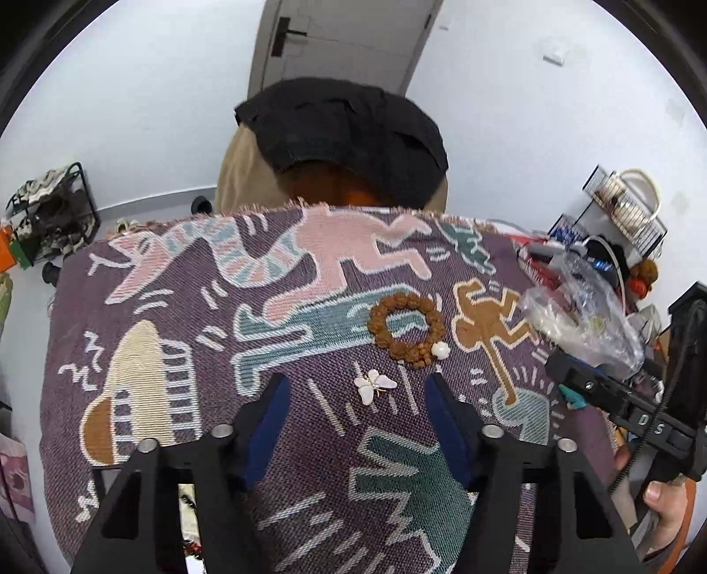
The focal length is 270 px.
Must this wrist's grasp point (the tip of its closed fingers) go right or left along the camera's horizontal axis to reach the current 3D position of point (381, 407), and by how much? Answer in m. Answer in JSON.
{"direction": "right", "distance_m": 0.025}

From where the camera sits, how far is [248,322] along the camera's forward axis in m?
0.26

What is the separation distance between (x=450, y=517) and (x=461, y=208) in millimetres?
1209

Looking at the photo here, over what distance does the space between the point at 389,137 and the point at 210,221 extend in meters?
0.41

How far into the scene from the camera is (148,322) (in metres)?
0.23

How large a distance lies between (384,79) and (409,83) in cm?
16.1

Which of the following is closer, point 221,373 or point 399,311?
point 221,373

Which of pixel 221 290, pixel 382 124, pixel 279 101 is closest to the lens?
pixel 221 290

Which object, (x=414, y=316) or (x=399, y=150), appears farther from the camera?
(x=399, y=150)

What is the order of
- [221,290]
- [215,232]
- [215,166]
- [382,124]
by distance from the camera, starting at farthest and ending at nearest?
[215,166], [382,124], [215,232], [221,290]

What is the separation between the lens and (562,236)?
0.59 meters

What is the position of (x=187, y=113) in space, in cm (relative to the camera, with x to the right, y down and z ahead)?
(-86.5, -99.5, 92.3)

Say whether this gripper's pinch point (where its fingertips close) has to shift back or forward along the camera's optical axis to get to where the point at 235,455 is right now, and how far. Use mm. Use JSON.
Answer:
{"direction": "back", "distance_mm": 61}

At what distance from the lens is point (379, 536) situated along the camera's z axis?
0.17 metres

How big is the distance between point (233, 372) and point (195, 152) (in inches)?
59.54

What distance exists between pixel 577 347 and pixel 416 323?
268 millimetres

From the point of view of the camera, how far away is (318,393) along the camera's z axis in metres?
0.24

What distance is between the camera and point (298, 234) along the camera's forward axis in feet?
1.09

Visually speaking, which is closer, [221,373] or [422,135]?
[221,373]

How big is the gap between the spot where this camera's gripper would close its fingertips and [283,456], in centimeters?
12.8

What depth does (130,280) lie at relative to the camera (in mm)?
241

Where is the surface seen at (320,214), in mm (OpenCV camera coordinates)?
(-46, -122, 343)

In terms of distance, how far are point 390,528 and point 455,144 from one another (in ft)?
4.50

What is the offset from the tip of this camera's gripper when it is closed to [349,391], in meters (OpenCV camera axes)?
(-0.005, 0.045, 0.118)

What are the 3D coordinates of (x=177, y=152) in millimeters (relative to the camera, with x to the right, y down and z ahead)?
(-987, -856, 1083)

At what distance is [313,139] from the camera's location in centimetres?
41.0

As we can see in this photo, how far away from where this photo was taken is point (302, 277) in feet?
1.02
